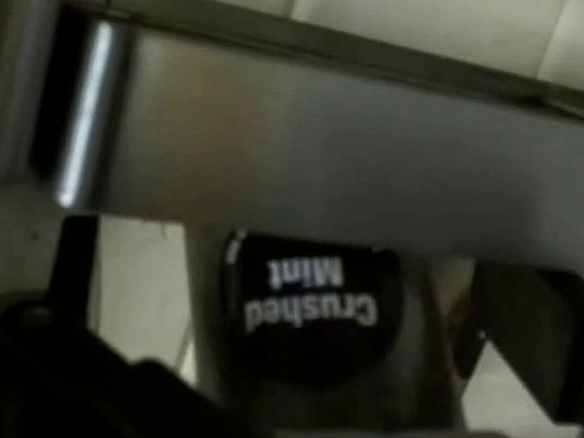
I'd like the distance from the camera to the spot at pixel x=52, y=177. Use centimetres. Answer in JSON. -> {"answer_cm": 10.1}
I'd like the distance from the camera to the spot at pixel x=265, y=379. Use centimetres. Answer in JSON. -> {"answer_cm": 13.1}
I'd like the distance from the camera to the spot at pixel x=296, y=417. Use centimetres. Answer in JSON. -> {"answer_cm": 12.8}
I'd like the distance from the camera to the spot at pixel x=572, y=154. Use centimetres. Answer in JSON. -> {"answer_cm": 13.7}
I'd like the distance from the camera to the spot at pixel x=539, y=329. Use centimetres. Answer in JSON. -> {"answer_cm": 14.9}
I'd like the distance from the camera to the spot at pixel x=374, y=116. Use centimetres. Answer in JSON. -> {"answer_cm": 11.6}
